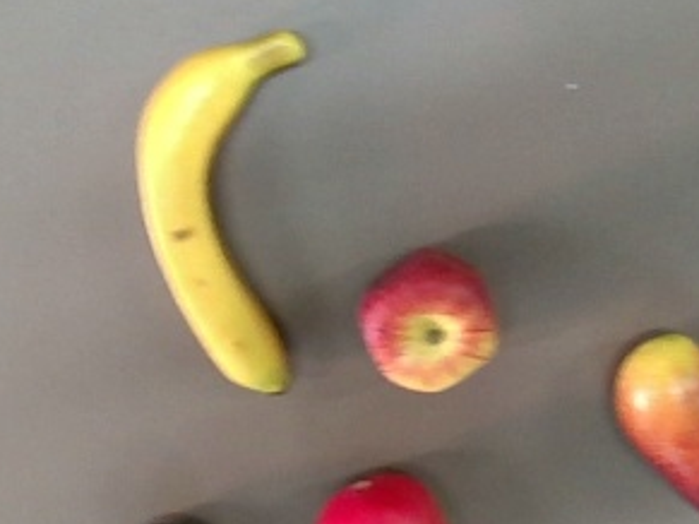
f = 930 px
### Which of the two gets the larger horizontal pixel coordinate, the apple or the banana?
the apple

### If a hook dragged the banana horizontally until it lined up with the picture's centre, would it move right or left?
right

